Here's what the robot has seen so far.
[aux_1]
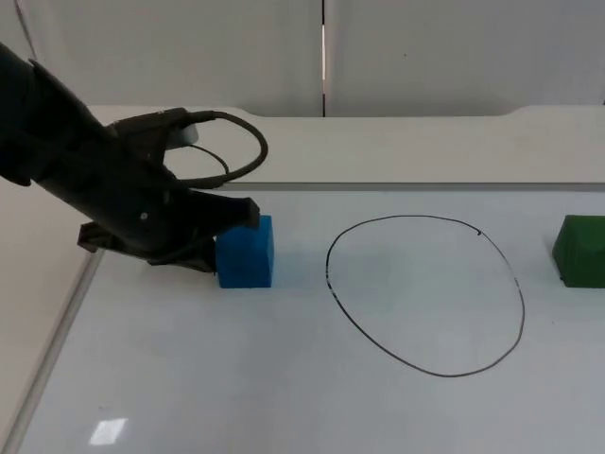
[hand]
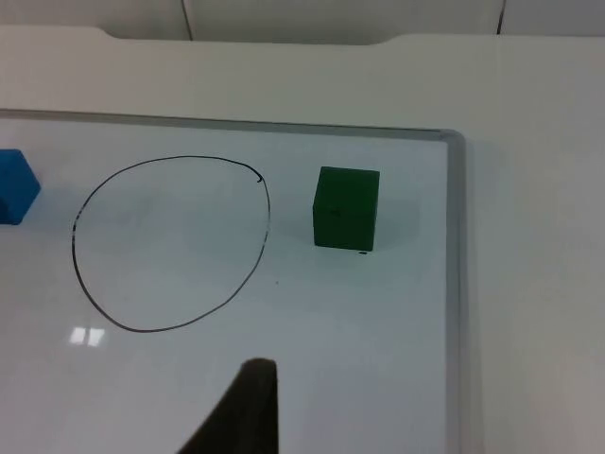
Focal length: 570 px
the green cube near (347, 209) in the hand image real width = 5 centimetres
